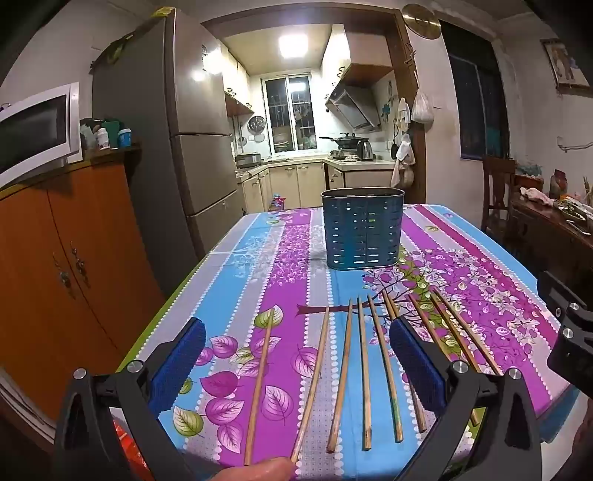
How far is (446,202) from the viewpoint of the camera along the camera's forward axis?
147.3cm

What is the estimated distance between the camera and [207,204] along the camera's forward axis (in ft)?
3.23

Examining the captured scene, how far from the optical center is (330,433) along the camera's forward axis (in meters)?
0.17

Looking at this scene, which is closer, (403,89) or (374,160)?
(403,89)

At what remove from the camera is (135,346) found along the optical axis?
0.930 feet

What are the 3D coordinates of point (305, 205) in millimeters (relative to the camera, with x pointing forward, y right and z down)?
(3308, 146, -679)

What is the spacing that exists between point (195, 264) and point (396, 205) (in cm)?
89.8

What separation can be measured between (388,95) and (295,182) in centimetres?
181.3

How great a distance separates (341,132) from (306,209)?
294.6cm

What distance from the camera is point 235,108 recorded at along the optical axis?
2489mm

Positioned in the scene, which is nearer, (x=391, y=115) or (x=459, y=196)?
(x=459, y=196)

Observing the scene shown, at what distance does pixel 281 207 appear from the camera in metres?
2.94

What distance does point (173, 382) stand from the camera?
0.07 m

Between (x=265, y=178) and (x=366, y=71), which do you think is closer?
(x=366, y=71)

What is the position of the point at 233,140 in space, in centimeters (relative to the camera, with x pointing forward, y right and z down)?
(309.8, -94.5, -170.1)

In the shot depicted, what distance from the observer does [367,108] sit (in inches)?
77.56

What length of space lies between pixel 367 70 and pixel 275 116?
210.8 centimetres

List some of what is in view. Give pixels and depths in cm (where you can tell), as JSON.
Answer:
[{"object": "microwave", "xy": [33, 133]}, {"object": "orange cabinet", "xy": [56, 259]}, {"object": "fridge", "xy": [193, 141], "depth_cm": 83.6}, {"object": "blue perforated utensil holder", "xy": [362, 228], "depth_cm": 39.1}]
